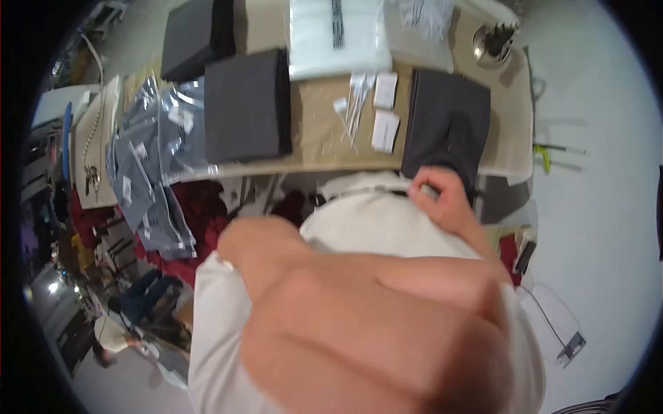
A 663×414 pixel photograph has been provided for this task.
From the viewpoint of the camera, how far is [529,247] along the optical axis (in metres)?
0.751

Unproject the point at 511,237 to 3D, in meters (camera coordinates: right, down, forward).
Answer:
(0.780, 0.122, 0.795)

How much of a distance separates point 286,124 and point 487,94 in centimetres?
58.9

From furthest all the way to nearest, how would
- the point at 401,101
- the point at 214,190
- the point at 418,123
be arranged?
the point at 214,190
the point at 401,101
the point at 418,123

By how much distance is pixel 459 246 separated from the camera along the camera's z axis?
0.271 m

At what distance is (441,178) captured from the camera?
289 mm

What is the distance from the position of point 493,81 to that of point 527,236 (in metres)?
0.682

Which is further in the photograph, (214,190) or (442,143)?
(214,190)

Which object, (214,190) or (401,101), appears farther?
(214,190)

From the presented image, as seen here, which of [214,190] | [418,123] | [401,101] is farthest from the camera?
[214,190]

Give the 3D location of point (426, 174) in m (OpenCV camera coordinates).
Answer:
(0.115, -0.056, 0.297)

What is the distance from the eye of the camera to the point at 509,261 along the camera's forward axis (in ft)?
2.604

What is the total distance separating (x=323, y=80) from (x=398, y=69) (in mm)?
228

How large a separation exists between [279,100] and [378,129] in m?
0.296

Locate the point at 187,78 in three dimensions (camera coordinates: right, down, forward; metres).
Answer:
(-0.540, -0.450, 0.454)

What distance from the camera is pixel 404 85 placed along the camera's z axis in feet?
1.760

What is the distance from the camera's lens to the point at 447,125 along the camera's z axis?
19.13 inches

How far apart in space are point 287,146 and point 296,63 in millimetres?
262

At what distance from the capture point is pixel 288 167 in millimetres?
635

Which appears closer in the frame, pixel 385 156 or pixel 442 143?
pixel 442 143

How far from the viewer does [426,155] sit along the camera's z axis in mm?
524

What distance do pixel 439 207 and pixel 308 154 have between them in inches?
17.56

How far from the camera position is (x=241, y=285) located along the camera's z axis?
114 millimetres
